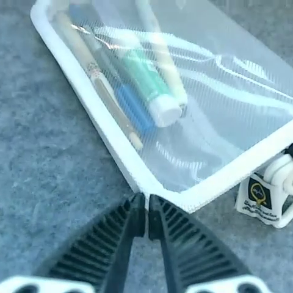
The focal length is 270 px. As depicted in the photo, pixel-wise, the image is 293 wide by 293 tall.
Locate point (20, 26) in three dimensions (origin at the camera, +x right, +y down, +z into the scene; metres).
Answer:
(-0.102, -0.098, 0.232)

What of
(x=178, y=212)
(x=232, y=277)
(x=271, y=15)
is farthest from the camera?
(x=271, y=15)

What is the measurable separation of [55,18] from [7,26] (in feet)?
0.14

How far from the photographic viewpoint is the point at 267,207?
0.484 ft

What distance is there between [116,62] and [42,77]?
6.0 cm

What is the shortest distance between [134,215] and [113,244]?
0.02 metres

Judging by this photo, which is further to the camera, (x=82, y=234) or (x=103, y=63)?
(x=103, y=63)

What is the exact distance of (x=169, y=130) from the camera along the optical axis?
6.76 inches

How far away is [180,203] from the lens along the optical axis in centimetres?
13.3

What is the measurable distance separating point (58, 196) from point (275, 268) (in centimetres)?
13.3

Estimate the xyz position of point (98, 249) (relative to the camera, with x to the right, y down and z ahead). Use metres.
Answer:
(-0.016, 0.034, 0.092)

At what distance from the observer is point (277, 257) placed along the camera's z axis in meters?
0.15

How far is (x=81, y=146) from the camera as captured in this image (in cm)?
18.4

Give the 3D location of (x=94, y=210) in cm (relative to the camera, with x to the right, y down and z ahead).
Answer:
(-3.1, 3.8, 16.5)

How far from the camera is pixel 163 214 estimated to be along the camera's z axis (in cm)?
10.9

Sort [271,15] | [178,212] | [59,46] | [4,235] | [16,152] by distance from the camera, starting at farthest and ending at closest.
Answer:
[271,15] → [59,46] → [16,152] → [4,235] → [178,212]

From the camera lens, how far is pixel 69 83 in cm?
20.6

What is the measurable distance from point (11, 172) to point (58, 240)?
0.05 m

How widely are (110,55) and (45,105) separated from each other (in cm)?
5.7

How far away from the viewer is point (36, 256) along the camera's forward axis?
0.15 metres

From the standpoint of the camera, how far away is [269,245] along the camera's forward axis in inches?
6.20

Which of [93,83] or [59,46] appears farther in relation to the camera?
[59,46]

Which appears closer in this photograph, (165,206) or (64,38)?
(165,206)
